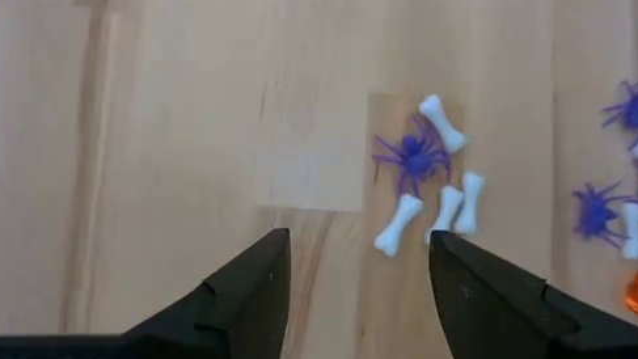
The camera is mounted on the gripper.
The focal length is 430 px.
1. Where along the depth axis is point column 573, row 270, counting from the camera? No need to be exact. Reply in plain English.
The photo places point column 573, row 270 at a depth of 183mm.
2. Where along the depth axis is the purple spider at column 415, row 159, counting from the camera? No need to be exact. Reply in plain English.
The photo places the purple spider at column 415, row 159 at a depth of 170mm.
3. Where along the depth axis is point column 3, row 216, counting from the camera? No need to be exact. Reply in plain English.
The photo places point column 3, row 216 at a depth of 136mm.
4. Where along the depth axis is point column 98, row 0, counting from the camera? No need to be exact. Reply in plain English.
The photo places point column 98, row 0 at a depth of 148mm.
